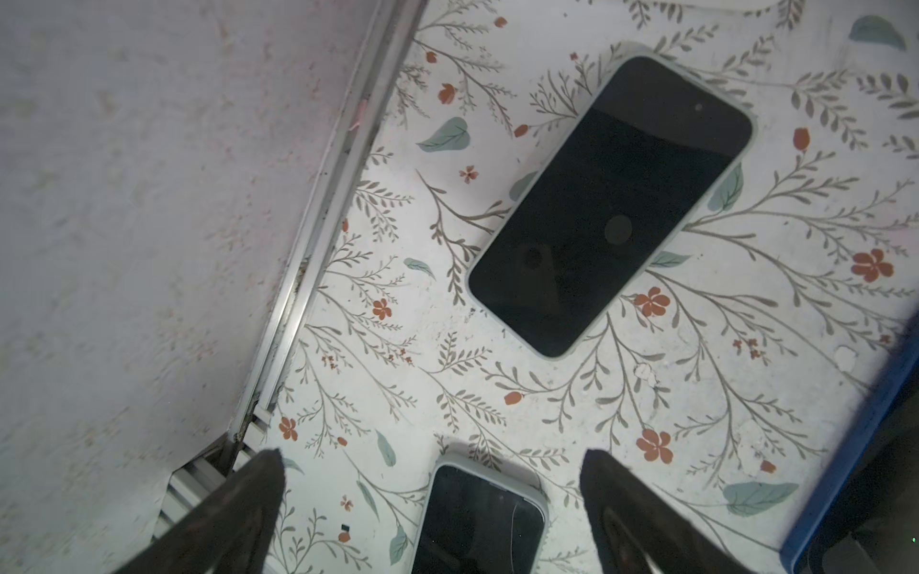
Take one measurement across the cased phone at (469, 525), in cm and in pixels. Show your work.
Physical size ≈ 7.1 cm
Edges: (425, 510), (538, 549)
Size in pixels = √((538 - 425)² + (549 - 510)²) = 120 px
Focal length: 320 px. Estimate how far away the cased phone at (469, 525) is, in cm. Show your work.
Distance from the camera = focal length × physical size / size in pixels = 320 × 7.1 / 120 = 18.9 cm
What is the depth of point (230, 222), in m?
0.23
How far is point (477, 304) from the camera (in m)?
0.21
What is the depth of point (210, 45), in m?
0.17
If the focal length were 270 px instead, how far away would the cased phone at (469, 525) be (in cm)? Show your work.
Distance from the camera = focal length × physical size / size in pixels = 270 × 7.1 / 120 = 16.0 cm
